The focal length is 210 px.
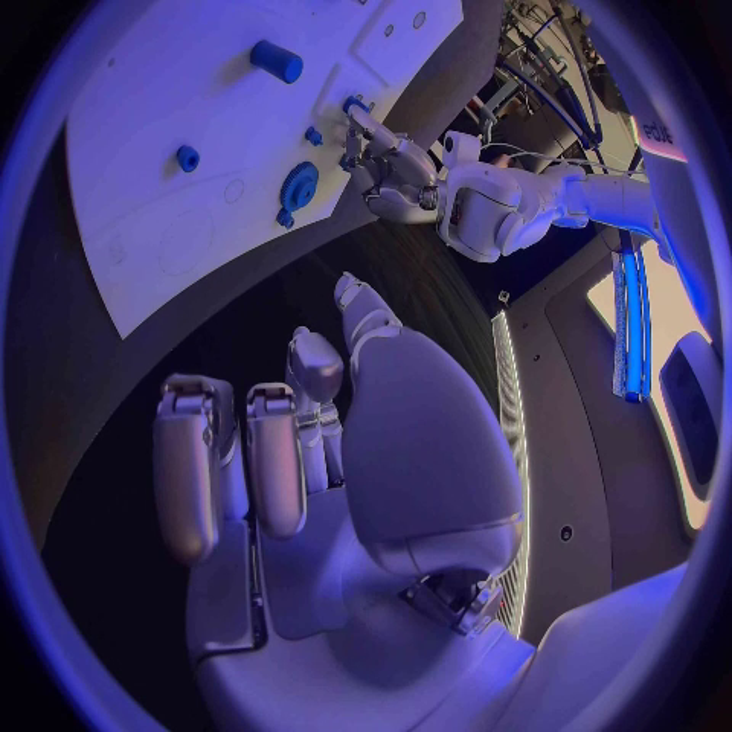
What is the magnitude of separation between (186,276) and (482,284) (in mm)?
2716

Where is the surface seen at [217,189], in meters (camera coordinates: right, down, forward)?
(-0.131, -0.129, 0.134)

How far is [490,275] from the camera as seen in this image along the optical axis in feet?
6.949

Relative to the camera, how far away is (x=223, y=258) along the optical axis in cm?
20.8

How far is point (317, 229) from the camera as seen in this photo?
40.0cm

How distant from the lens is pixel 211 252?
182 millimetres

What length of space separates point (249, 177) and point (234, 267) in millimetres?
127

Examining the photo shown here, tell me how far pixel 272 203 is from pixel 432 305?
1.351 meters

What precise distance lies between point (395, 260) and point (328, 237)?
909 mm

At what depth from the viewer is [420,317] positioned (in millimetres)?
1229

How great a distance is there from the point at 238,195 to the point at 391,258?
3.941 ft

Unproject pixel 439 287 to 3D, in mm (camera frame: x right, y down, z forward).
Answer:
(672, -532, 1607)

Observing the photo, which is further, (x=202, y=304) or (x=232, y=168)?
(x=202, y=304)

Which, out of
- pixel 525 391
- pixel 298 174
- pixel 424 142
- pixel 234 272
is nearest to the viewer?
pixel 298 174

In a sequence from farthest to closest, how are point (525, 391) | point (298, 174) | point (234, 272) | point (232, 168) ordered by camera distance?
1. point (525, 391)
2. point (234, 272)
3. point (298, 174)
4. point (232, 168)

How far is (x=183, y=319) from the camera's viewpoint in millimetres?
213

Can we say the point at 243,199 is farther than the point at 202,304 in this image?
No

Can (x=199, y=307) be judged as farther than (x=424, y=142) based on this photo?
No

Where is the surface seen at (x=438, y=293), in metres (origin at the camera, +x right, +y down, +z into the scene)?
(0.628, -0.468, 1.542)

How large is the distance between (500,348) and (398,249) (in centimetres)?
147.7

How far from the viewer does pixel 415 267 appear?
143.3cm

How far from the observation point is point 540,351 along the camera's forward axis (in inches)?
57.52

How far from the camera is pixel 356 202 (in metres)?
0.445
